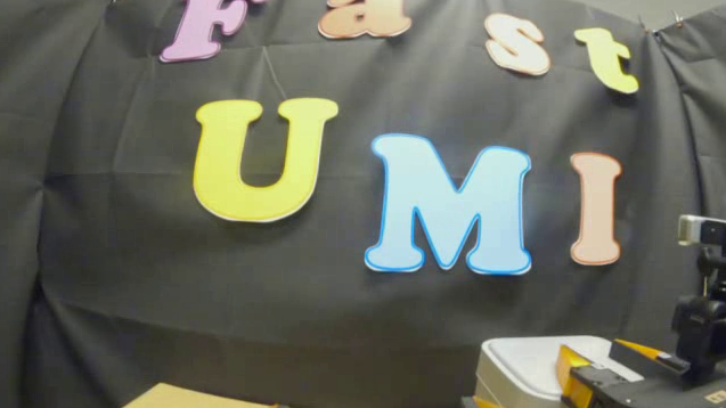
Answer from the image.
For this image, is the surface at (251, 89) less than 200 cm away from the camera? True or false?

true

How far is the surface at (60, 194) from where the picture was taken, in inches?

31.6 in

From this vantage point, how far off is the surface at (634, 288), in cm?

82.9 cm

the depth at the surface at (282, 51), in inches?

36.0 in

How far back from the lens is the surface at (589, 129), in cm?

93.6 cm

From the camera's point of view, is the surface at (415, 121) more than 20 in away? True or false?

true

